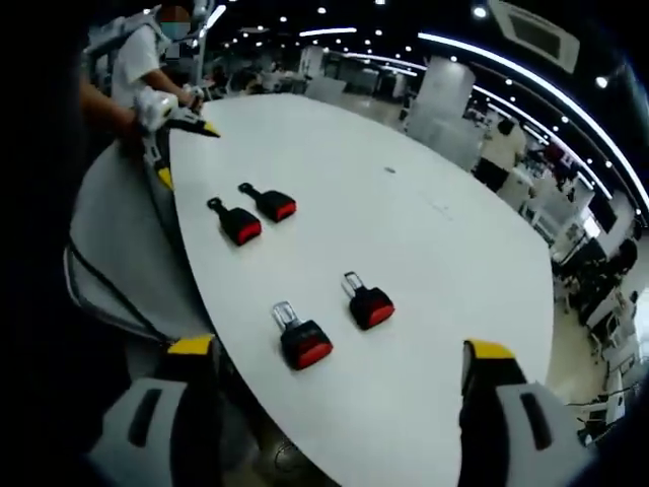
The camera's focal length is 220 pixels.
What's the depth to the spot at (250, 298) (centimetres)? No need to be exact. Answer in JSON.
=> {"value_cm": 27}
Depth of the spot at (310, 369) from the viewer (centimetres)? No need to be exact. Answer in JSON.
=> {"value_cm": 22}
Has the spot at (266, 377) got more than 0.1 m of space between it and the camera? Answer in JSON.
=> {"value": true}
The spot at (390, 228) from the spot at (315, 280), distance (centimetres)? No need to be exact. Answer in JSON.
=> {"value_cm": 20}
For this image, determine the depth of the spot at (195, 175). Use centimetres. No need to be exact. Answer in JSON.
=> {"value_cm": 44}
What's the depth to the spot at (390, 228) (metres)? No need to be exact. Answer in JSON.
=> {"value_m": 0.42}
